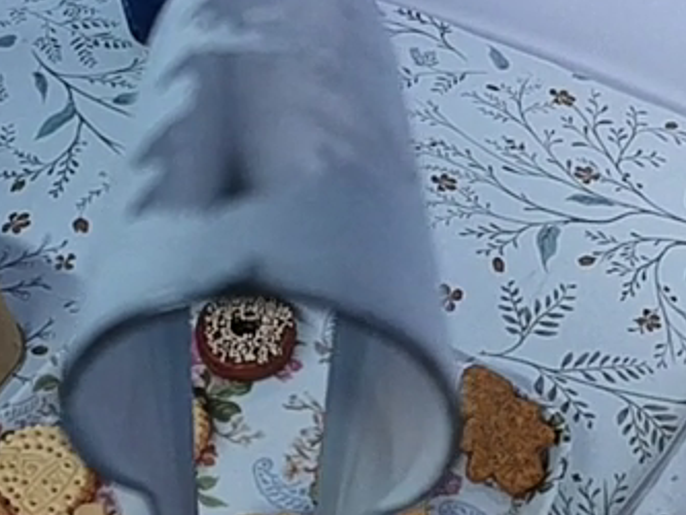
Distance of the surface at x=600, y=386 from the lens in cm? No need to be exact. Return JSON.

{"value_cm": 31}

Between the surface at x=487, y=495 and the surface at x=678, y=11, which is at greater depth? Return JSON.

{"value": "surface at x=678, y=11"}

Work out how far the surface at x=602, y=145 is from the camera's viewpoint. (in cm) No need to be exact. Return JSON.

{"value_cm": 42}

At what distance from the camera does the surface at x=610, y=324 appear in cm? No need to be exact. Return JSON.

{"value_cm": 34}

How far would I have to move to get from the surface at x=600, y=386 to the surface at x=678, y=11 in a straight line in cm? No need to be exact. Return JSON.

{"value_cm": 28}

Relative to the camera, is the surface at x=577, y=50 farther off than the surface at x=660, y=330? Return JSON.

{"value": true}

